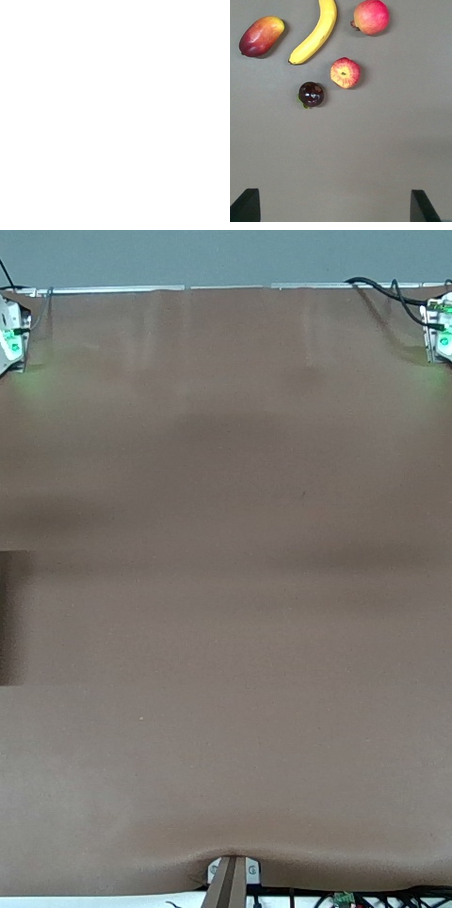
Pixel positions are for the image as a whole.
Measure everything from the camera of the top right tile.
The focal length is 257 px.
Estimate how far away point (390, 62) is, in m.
0.621
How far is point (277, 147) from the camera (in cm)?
66.6
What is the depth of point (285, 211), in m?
0.683
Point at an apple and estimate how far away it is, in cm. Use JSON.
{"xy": [346, 72], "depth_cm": 57.2}
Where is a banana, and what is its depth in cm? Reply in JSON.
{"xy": [315, 27], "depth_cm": 62.8}
